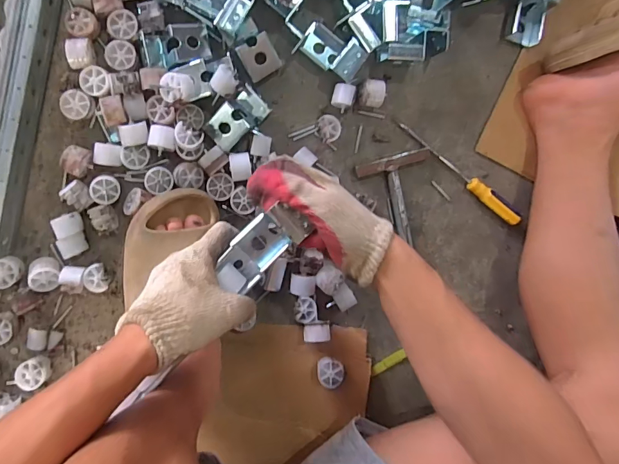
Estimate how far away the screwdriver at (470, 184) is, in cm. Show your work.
Edges: (403, 123), (516, 226)
Real size parallel to the image plane ≈ 21.2 cm
Size in pixels = √((516 - 403)² + (226 - 123)²) = 153 px
Focal length ≈ 420 px
Depth = focal length × real size / size in pixels = 420 × 21.2 / 153 = 58.2 cm
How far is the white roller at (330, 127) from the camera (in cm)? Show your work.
Edges: (329, 114), (329, 144)
Real size parallel to the image plane ≈ 4.1 cm
Size in pixels = 144 - 114 = 30 px
Depth = focal length × real size / size in pixels = 420 × 4.1 / 30 = 57.4 cm
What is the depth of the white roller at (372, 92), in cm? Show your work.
Edges: (372, 79), (372, 110)
Real size parallel to the image plane ≈ 4.2 cm
Size in pixels = 110 - 79 = 31 px
Depth = focal length × real size / size in pixels = 420 × 4.2 / 31 = 56.9 cm
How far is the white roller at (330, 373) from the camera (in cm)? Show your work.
Edges: (329, 356), (329, 390)
Real size parallel to the image plane ≈ 4.5 cm
Size in pixels = 390 - 356 = 34 px
Depth = focal length × real size / size in pixels = 420 × 4.5 / 34 = 55.6 cm
